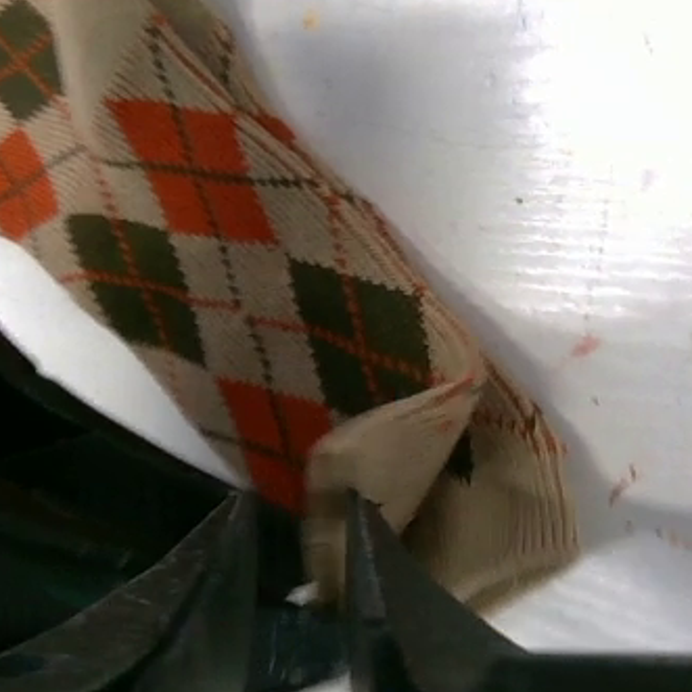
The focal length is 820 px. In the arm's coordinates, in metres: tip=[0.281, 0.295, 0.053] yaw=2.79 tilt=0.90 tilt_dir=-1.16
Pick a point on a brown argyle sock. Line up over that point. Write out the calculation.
Brown argyle sock: pixel (76, 116)
Spot straight below the gripper: (319, 509)
Offset right in the image ≈ -0.105 m
Offset up in the image ≈ 0.077 m
Image right, in the arm's axes = (cos(yaw), sin(yaw)) = (cos(2.79), sin(2.79)) = (-0.939, 0.344)
Image up, in the arm's axes = (-sin(yaw), cos(yaw)) = (-0.344, -0.939)
Move = offset right * image right + offset up * image up = -0.105 * (-0.939, 0.344) + 0.077 * (-0.344, -0.939) = (0.072, -0.108) m
Goal = tip + move = (0.281, 0.295) + (0.072, -0.108) = (0.353, 0.187) m
Length of the move = sqrt(0.072^2 + (-0.108)^2) = 0.130 m
Lined up already (within 0.02 m)? 0.130 >= 0.02, so no
